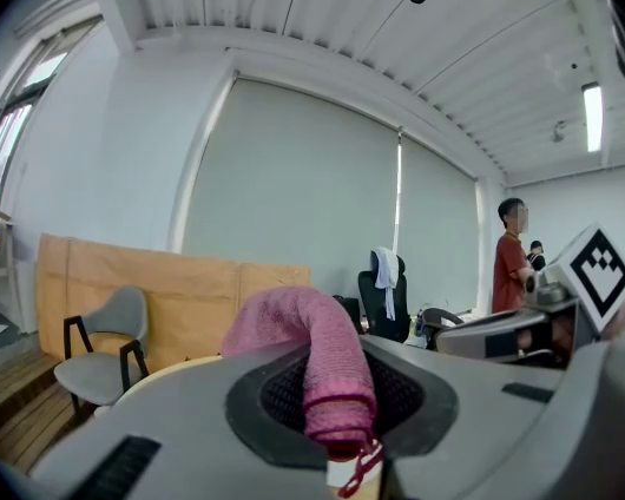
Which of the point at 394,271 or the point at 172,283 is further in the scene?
the point at 394,271

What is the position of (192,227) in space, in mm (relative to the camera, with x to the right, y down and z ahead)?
(-833, -154, 1129)

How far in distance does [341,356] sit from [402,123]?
91.98 inches

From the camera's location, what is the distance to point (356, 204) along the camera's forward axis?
4.929 ft

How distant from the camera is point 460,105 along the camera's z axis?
1305 mm

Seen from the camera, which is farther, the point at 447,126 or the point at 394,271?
the point at 447,126

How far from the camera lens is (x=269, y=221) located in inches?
51.02

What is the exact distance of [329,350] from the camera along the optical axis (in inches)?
2.99

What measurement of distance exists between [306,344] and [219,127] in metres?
1.694

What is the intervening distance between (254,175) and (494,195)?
3478 mm

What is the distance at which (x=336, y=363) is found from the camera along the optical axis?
0.222 feet

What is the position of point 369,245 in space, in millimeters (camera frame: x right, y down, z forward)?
(512, -36, 1532)

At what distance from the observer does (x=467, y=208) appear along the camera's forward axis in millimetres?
1967

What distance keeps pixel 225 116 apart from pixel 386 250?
169.4 cm

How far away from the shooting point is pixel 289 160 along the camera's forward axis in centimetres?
134.6

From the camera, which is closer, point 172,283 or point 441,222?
point 172,283

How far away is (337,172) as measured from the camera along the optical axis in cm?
145.7
